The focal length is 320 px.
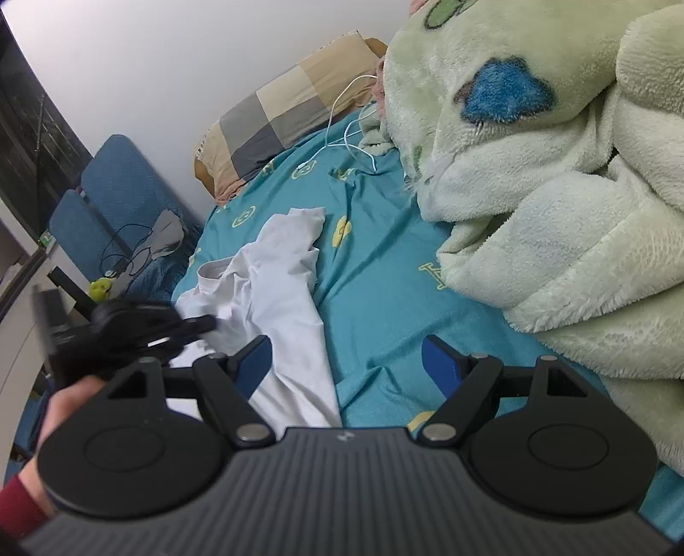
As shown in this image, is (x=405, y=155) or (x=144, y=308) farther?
(x=405, y=155)

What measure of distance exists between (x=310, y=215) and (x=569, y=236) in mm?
397

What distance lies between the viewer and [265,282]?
399 millimetres

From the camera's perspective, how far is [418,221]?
1.360 feet

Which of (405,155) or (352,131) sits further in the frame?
(352,131)

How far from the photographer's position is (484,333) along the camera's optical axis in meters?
0.258

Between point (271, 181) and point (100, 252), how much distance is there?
3.355ft

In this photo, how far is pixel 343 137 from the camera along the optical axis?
0.753 metres

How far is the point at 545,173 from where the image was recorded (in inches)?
5.82

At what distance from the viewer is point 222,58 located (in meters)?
0.944

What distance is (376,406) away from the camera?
239 mm

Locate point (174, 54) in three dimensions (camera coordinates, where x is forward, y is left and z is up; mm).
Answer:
(891, 672, 819)

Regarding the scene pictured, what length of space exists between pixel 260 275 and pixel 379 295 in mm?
169

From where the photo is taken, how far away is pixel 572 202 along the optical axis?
0.389 feet

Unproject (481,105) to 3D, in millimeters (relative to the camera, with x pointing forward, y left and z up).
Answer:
(154, -76, 91)

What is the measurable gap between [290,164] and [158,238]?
666 mm

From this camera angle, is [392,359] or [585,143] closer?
[585,143]

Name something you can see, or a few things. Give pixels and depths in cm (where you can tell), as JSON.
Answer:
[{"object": "sheet", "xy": [385, 265], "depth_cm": 37.0}, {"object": "white cable", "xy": [345, 134]}, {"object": "green fleece blanket", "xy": [556, 193], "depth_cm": 12.6}, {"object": "shirt", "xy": [274, 274], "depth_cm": 40.2}]
